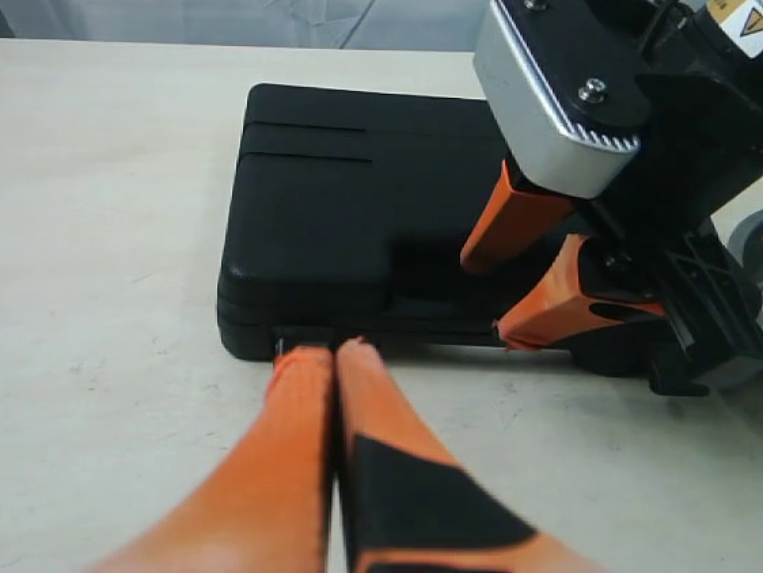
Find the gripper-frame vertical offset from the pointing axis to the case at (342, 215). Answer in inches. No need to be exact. Shift 2 in down.
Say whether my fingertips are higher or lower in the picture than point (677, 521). The fingertips are higher in the picture.
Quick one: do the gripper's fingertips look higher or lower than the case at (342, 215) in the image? The gripper's fingertips are lower in the image.
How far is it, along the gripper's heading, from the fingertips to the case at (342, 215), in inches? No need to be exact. I'd say 10 in.
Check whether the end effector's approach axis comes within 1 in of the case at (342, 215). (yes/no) No.
